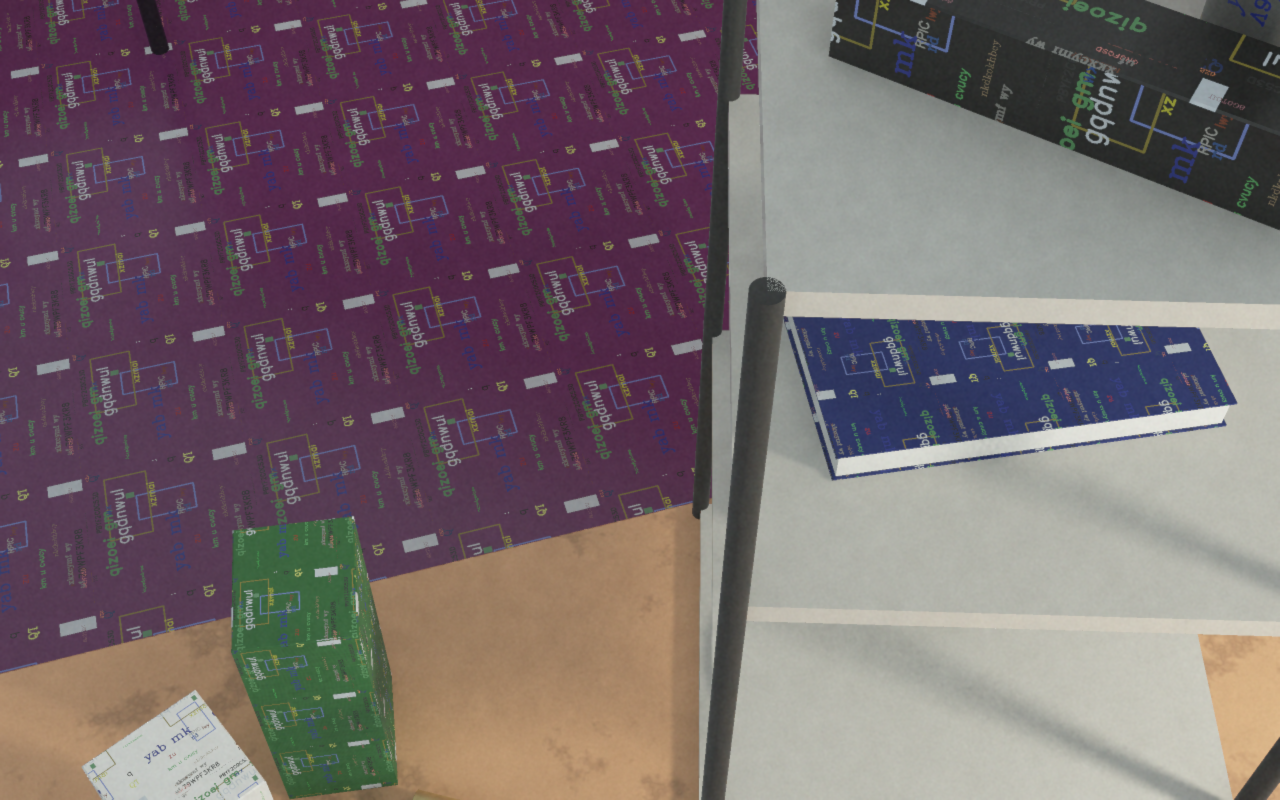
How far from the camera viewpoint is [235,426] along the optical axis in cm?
204.6

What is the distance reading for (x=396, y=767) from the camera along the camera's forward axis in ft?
3.376

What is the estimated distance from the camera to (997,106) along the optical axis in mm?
542

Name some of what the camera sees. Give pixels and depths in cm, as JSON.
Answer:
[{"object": "box", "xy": [314, 656], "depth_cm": 88.3}]

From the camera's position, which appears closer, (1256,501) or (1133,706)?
(1256,501)

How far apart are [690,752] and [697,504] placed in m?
0.185

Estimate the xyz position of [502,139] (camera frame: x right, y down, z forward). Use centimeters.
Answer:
(-20.6, -39.1, 238.0)

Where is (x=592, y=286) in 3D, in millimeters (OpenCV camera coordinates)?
(-66, -157, 2200)

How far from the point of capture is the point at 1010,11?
0.527 meters

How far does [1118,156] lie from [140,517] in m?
1.642

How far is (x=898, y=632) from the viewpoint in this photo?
86.5 centimetres

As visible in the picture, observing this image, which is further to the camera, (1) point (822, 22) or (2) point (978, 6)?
(1) point (822, 22)

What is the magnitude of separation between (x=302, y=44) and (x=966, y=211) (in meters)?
2.149

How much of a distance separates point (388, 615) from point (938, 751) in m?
0.435

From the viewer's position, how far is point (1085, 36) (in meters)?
0.519

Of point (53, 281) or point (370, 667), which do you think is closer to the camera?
point (370, 667)

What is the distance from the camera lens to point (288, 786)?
39.55 inches

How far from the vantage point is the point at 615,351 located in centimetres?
212.9
